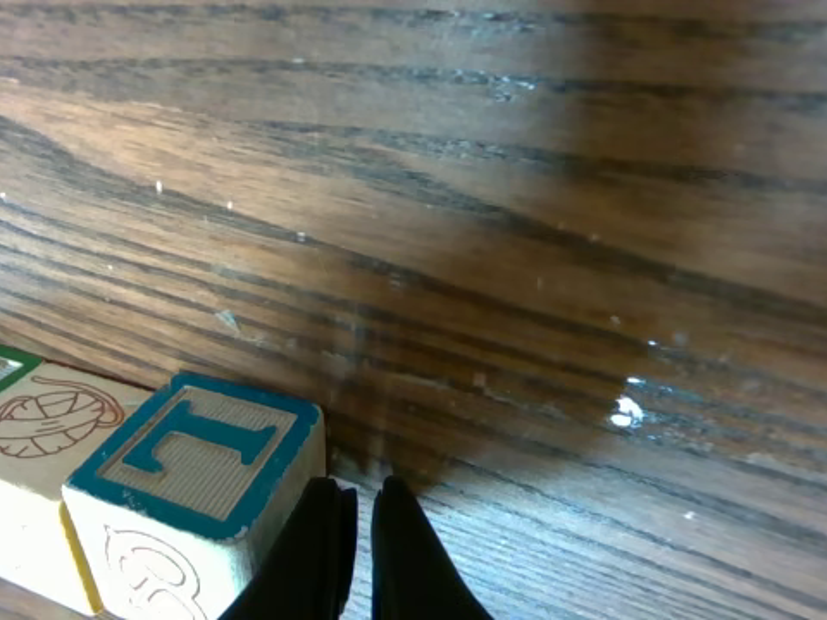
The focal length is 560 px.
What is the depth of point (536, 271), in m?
0.070
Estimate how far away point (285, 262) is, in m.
0.084
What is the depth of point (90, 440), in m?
0.097
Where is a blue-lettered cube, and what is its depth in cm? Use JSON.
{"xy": [185, 489], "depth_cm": 8.1}
